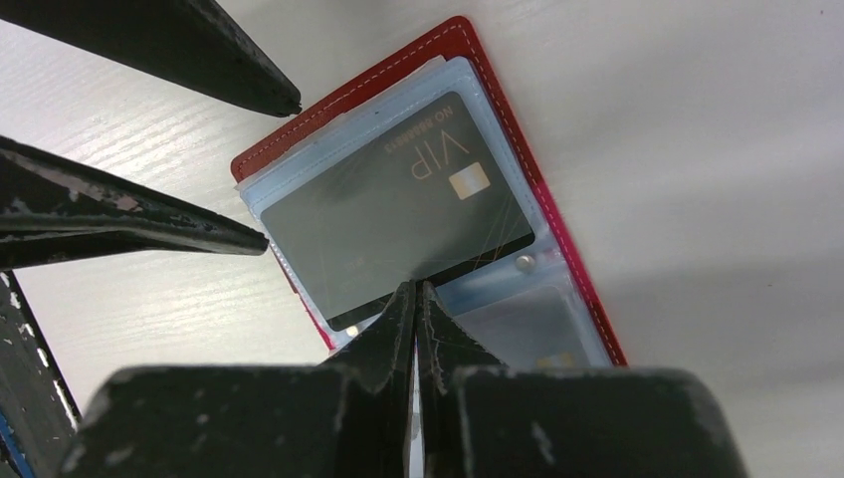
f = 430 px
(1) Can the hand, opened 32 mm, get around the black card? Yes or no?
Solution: No.
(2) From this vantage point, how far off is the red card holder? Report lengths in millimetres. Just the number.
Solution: 136
